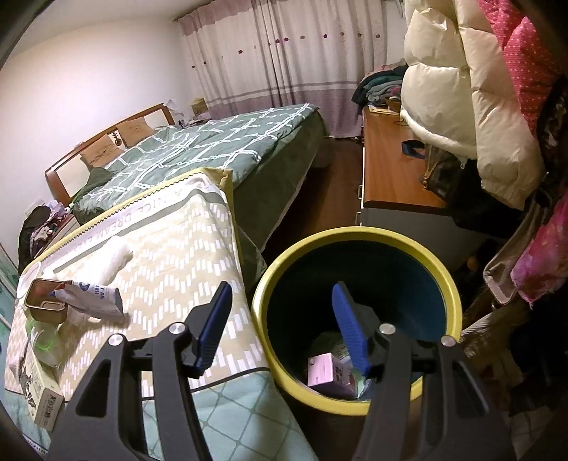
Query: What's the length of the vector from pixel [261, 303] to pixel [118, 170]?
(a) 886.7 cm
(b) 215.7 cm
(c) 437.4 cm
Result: b
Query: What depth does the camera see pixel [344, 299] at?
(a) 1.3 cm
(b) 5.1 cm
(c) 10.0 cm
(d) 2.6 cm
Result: c
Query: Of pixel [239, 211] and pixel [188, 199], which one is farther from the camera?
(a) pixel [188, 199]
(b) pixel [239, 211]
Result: b
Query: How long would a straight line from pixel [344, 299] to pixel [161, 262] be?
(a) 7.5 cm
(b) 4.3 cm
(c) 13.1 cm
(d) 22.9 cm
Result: d
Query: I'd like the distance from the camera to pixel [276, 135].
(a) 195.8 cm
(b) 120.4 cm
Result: b
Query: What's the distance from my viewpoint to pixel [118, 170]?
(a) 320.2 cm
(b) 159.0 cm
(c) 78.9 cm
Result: b
